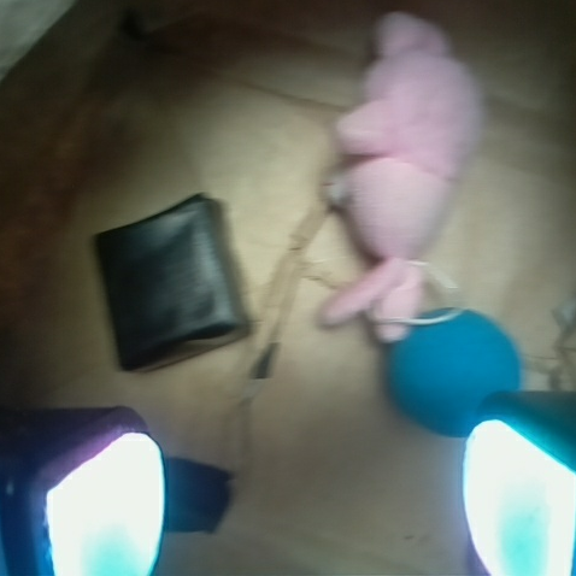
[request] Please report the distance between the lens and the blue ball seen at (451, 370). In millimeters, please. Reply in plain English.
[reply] Maybe 117 mm.
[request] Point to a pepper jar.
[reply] There isn't a pepper jar in this view.
